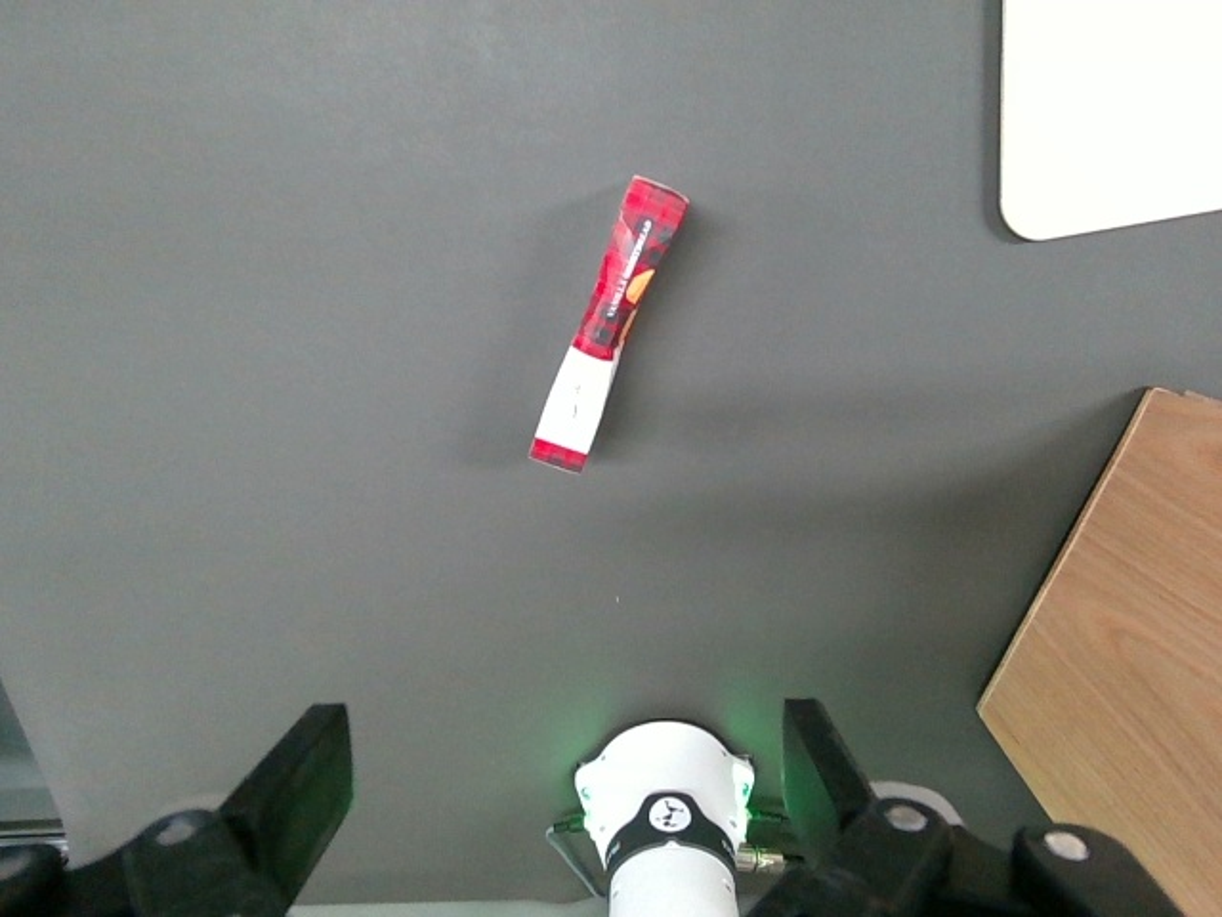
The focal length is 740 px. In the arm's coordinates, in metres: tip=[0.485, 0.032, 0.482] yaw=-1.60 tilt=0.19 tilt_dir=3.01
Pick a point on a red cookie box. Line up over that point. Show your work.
Red cookie box: pixel (608, 319)
Where the gripper would land: (605, 350)
Offset right in the image ≈ 0.001 m
Offset up in the image ≈ 0.021 m
Image right, in the arm's axes = (cos(yaw), sin(yaw)) = (cos(-1.60), sin(-1.60)) = (-0.029, -1.000)
Image up, in the arm's axes = (-sin(yaw), cos(yaw)) = (1.000, -0.029)
Move = offset right × image right + offset up × image up = 0.001 × (-0.029, -1.000) + 0.021 × (1.000, -0.029) = (0.021, -0.002) m
Target = tip + move = (0.485, 0.032) + (0.021, -0.002) = (0.506, 0.030) m
Length of the move = √(0.021² + (-0.002)²) = 0.021 m
Lined up already (within 0.02 m)? 0.021 ≥ 0.02, so no
